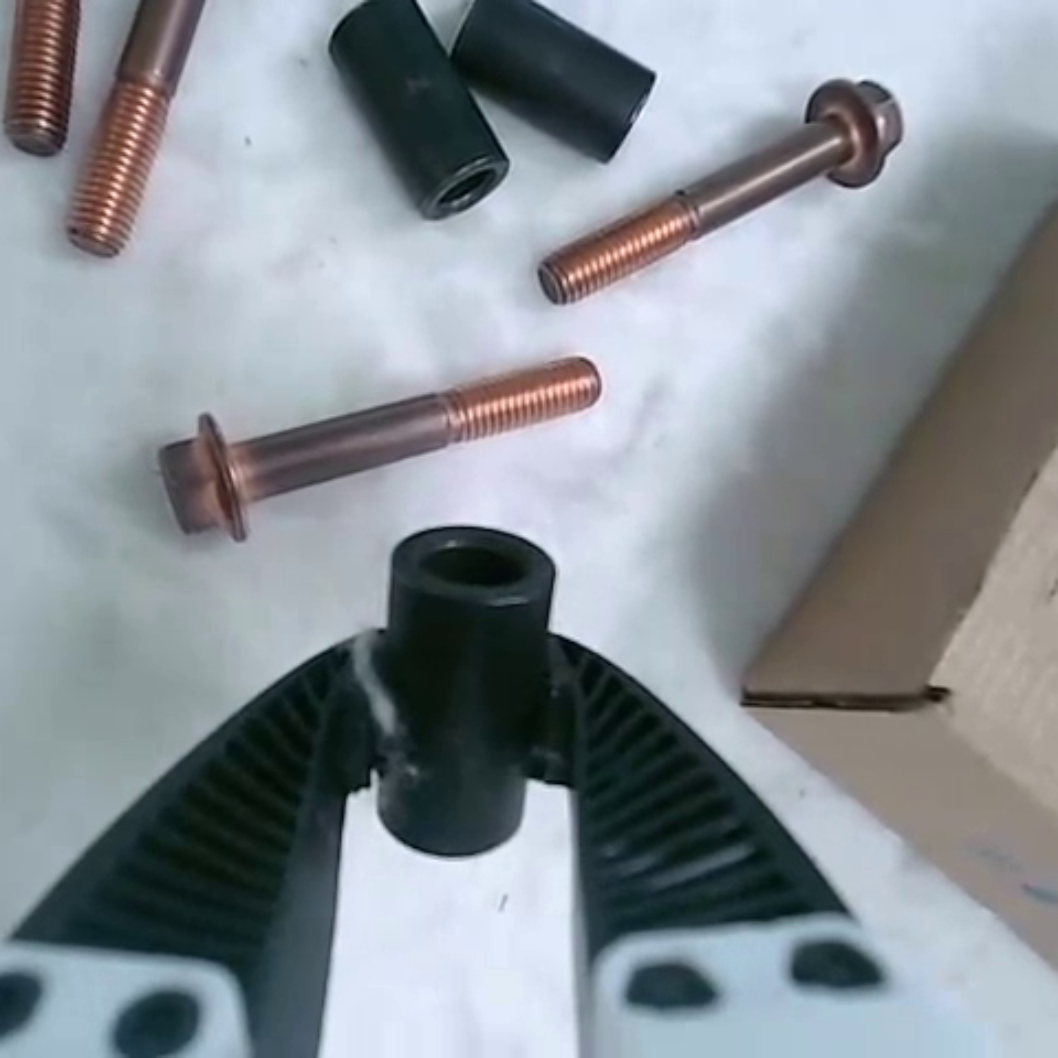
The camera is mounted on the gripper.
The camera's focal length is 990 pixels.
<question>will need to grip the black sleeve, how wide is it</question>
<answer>The true width of the black sleeve is 0.9 in.</answer>
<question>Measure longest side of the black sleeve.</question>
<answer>The length of the black sleeve is about 1.6 in.</answer>
